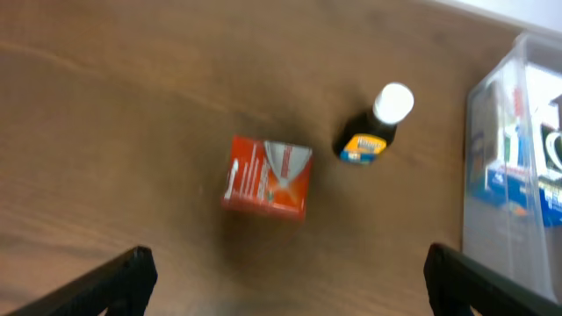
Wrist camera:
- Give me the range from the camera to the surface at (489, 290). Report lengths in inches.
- 2.6 inches
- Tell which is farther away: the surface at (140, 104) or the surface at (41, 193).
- the surface at (140, 104)
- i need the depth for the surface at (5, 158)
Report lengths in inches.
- 11.2 inches
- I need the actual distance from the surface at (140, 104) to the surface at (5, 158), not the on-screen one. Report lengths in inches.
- 5.4 inches
